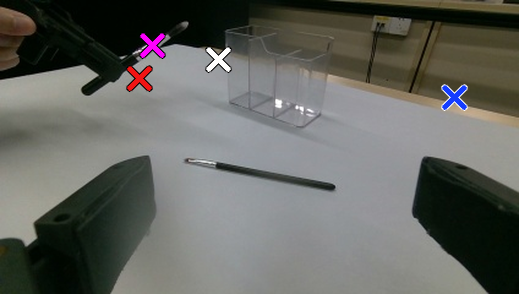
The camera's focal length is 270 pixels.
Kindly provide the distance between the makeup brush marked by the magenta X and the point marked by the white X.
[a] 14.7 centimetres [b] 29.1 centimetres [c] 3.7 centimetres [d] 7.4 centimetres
b
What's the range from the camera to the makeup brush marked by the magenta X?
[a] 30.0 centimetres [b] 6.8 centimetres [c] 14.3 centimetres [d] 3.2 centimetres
a
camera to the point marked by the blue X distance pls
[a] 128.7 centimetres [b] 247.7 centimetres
a
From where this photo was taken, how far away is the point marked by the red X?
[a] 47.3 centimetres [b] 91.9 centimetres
a
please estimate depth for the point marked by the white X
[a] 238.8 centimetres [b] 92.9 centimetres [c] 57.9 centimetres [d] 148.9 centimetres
c
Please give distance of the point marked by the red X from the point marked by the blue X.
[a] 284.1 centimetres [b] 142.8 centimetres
b
